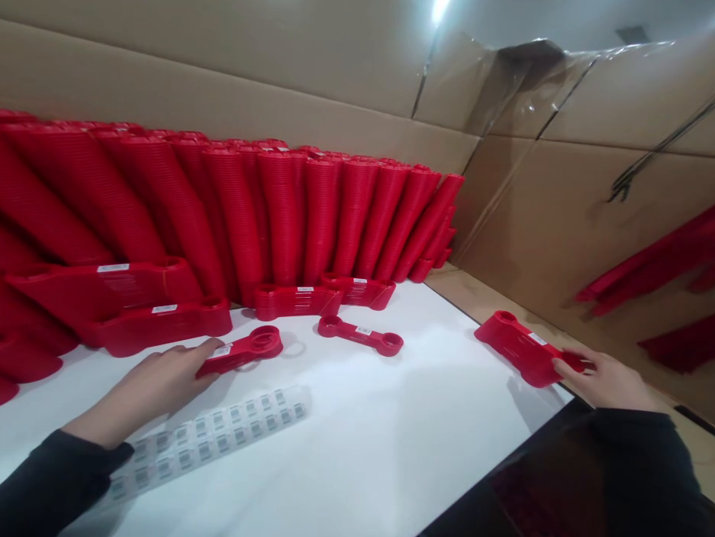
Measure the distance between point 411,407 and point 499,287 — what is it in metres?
0.480

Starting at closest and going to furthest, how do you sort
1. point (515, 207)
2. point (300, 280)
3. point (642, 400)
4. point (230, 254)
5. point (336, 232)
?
point (642, 400)
point (230, 254)
point (336, 232)
point (300, 280)
point (515, 207)

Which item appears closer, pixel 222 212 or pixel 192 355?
pixel 192 355

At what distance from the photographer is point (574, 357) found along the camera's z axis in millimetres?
344

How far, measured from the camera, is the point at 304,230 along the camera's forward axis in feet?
1.353

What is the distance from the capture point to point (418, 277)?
61.2cm

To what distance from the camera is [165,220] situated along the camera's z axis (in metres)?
0.315

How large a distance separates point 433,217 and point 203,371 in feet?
1.641

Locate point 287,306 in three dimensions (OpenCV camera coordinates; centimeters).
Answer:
(-12.3, 8.8, 43.5)

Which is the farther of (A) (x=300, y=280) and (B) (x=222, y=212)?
(A) (x=300, y=280)

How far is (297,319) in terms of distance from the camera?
449mm

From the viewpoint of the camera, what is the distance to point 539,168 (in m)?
0.491

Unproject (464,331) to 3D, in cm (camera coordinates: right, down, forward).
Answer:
(21.5, 16.8, 47.8)

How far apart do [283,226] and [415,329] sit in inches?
13.78

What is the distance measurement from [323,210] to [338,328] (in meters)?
0.267

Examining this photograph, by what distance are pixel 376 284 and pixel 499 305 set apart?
33.7cm

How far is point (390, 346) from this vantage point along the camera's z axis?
398 millimetres

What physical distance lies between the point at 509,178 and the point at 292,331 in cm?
64.4

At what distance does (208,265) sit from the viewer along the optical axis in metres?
0.369

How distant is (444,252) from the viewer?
67.2 centimetres

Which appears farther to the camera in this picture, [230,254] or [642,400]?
[230,254]

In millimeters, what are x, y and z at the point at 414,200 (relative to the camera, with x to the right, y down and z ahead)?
(108, -171, 450)

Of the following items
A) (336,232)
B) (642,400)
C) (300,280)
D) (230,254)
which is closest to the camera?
(642,400)
